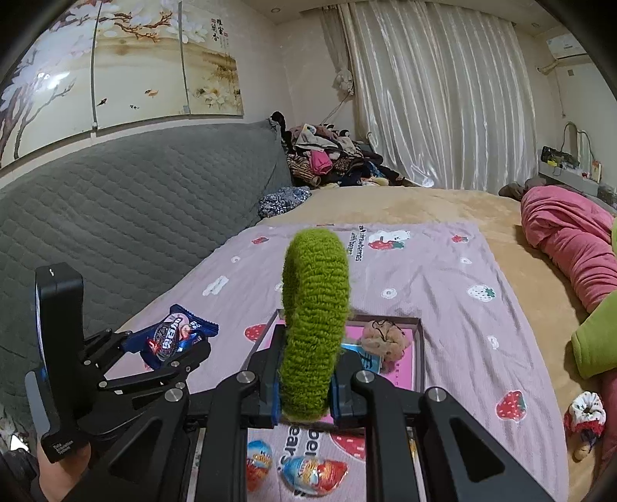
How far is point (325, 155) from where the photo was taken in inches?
66.09

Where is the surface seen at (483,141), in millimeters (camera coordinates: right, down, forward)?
(1888, -1363, 1717)

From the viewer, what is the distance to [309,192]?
57.68 inches

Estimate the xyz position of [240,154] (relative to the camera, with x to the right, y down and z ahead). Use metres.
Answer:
(-0.372, -0.650, 1.188)

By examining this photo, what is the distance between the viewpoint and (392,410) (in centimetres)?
5.7

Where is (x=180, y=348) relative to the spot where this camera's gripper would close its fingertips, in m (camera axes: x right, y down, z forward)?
(-0.109, 0.031, 0.046)

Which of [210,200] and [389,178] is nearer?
[210,200]

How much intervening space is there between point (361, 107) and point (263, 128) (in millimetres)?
1228

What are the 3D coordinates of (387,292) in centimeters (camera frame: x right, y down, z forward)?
(18.7, 5.1, 52.4)

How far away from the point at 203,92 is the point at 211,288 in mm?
1282

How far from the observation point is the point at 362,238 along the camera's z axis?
2.638ft

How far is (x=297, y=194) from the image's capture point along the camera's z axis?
1417mm

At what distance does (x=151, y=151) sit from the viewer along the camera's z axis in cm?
68.6

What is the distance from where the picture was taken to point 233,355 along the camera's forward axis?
1.465ft

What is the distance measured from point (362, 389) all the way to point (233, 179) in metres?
1.232

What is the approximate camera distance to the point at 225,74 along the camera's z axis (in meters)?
1.201

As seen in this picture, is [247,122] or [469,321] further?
[247,122]

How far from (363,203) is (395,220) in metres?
0.304

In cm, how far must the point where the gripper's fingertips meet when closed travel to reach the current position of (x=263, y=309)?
44.5

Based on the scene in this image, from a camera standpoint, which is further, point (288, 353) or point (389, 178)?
point (389, 178)

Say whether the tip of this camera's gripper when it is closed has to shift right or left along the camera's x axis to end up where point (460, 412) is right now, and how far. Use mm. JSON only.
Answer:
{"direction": "right", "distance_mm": 45}

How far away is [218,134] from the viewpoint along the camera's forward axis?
1083 millimetres

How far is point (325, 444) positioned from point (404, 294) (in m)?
0.364

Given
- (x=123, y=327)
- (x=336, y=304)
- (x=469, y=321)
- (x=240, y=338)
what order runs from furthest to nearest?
1. (x=123, y=327)
2. (x=240, y=338)
3. (x=469, y=321)
4. (x=336, y=304)

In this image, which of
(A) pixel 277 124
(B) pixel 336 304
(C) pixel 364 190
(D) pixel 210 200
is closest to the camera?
(B) pixel 336 304

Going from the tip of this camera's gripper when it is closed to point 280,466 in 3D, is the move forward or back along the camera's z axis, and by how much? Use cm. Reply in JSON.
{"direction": "forward", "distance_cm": 11.5}

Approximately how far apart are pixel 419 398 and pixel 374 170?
204.2cm
